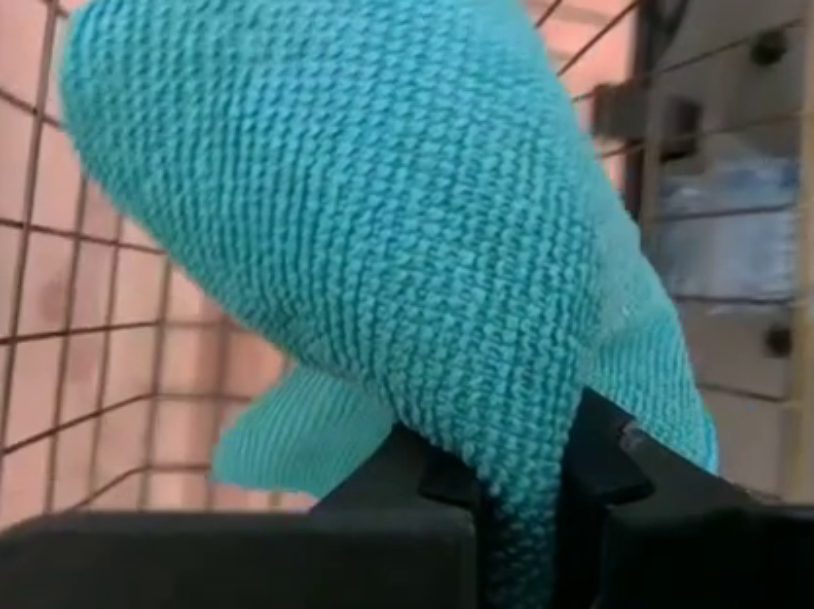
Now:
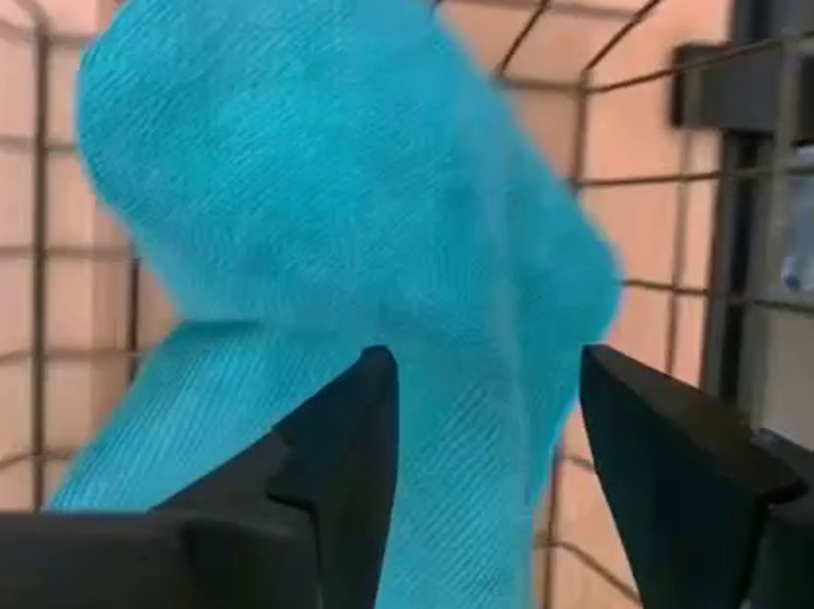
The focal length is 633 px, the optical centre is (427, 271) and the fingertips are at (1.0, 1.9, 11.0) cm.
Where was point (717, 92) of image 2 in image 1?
[620, 113]
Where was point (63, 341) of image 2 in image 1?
[179, 317]
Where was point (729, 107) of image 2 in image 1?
[628, 124]
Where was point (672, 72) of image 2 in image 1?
[593, 96]
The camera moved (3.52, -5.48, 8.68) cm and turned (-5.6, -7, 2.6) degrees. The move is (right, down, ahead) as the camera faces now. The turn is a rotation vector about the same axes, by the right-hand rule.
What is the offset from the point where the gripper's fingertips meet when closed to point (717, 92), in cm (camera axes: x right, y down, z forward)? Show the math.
In image 1: (620, 113)
Lens distortion: small
With the camera's turn undone = (620, 113) rotated by (5.6, 7, -2.6) degrees = (706, 25)
Disparity in y = 25 − 92 = -67 px
Pixels from centre = 25 − 271 = -246 px
Depth = (focal length × move down − pixels from centre × move ahead) / disparity = (633 × (-5.48) − (-246) × 8.68) / (-67) = (-3468.84 − (-2135.28)) / (-67) = -1333.56 / (-67) = 19.9 cm
Right of the camera = (x − centre x) × depth / focal length = (717 − 427) × 19.9 / 633 = 9.1 cm
Down from the camera = (y − centre y) × depth / focal length = (92 − 271) × 19.9 / 633 = -5.6 cm
Offset = (right, down, depth) − fingertips = (9.1, -5.6, 19.9) − (1.0, 1.9, 11.0) = (8.1, -7.5, 8.9) cm
Between the fingers? no
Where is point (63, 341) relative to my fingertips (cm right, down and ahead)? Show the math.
In image 1: (179, 317)
Lens distortion: small
With the camera's turn undone = (179, 317) rotated by (5.6, 7, -2.6) degrees = (266, 263)
Disparity in x = 266 − 63 = 203 px
Pixels from centre = 266 − 427 = -161 px
Depth = (focal length × move right − pixels from centre × move ahead) / disparity = (633 × 3.52 − (-161) × 8.68) / 203 = (2228.16 − (-1397.48)) / 203 = 3625.64 / 203 = 17.9 cm
Right of the camera = (x − centre x) × depth / focal length = (63 − 427) × 17.9 / 633 = -10.3 cm
Down from the camera = (y − centre y) × depth / focal length = (341 − 271) × 17.9 / 633 = 2.0 cm
Offset = (right, down, depth) − fingertips = (-10.3, 2.0, 17.9) − (1.0, 1.9, 11.0) = (-11.3, 0.1, 6.9) cm
Between the fingers? no
